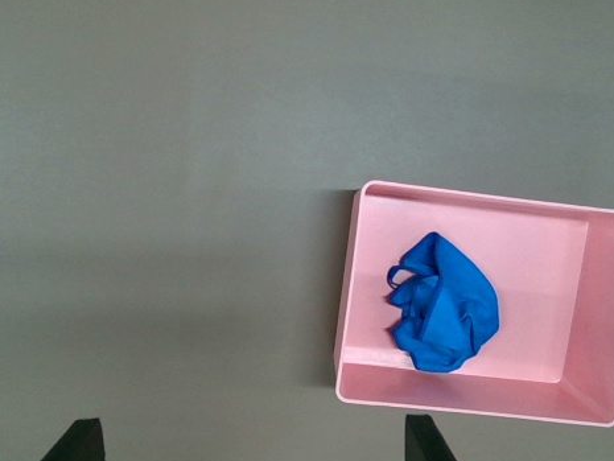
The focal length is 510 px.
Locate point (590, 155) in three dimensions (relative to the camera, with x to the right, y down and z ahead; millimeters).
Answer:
(355, -94, 651)

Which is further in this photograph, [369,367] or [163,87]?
[369,367]

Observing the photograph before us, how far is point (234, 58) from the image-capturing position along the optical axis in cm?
61.1

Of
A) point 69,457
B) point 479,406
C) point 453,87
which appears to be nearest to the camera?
point 69,457

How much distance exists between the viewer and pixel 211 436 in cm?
65.3

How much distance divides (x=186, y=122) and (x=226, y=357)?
29.7cm

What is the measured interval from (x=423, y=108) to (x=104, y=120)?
386 millimetres

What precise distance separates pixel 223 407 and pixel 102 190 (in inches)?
12.33

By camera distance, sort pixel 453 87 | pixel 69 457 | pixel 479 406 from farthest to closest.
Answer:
pixel 453 87 → pixel 479 406 → pixel 69 457

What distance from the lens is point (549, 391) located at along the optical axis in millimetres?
651

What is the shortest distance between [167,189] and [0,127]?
212 millimetres

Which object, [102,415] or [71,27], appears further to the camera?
[102,415]

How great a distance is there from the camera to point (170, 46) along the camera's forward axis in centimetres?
60.5

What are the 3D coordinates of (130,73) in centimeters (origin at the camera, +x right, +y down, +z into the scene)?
(-21.2, -18.8, 60.4)

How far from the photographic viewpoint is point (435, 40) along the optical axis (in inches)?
24.58

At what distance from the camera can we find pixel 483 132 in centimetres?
63.9

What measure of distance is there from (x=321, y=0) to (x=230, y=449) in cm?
57.3

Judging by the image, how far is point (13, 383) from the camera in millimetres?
630

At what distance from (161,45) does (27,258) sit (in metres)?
0.308

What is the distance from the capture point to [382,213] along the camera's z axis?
2.090 feet

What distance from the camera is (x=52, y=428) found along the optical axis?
0.638m

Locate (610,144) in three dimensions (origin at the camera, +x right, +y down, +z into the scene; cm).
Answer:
(38.0, -10.7, 65.1)

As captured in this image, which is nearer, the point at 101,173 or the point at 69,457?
the point at 69,457
